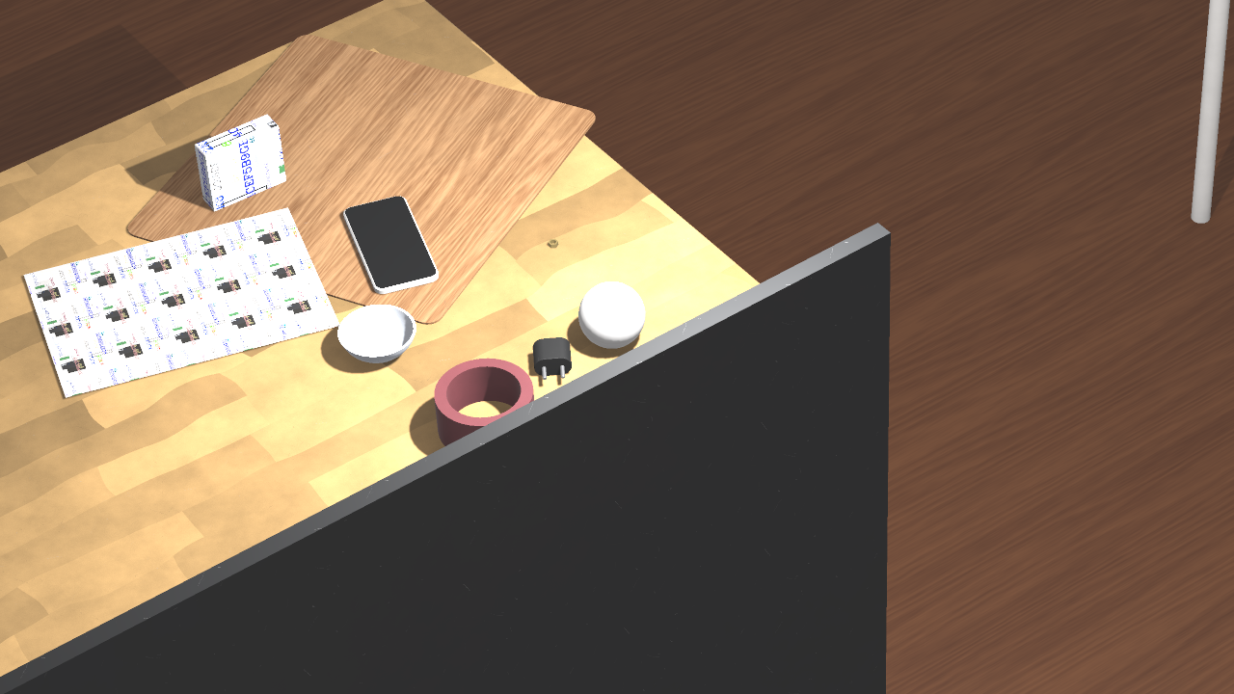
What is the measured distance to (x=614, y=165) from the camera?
3817 millimetres

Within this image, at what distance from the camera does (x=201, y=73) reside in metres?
5.47

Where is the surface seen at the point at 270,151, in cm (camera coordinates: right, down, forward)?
(-38.1, -21.5, 378.0)

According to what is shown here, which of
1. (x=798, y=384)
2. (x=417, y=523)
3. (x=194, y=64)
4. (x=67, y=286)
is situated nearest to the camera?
(x=417, y=523)

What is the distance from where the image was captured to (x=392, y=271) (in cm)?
368.3

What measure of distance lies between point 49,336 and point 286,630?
2.011ft

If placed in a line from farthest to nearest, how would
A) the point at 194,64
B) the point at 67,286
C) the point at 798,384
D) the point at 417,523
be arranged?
the point at 194,64 → the point at 67,286 → the point at 798,384 → the point at 417,523

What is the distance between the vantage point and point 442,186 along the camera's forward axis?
12.463 ft

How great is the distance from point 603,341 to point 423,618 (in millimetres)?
415

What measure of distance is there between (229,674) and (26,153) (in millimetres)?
2324

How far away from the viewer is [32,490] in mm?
3474

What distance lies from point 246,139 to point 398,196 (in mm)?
177

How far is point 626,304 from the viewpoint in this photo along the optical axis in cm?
354.9

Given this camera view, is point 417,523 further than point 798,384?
No

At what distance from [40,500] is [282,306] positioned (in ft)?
1.18

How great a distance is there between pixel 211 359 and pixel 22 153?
1.83 m

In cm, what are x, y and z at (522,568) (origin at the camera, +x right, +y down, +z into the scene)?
(-9.2, 21.5, 334.0)

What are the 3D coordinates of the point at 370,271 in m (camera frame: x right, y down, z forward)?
(-0.264, -0.081, 3.685)

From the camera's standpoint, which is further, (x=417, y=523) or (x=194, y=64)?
(x=194, y=64)

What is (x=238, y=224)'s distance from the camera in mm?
3766

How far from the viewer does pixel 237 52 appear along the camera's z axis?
18.067ft

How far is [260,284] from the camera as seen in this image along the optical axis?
3.69m
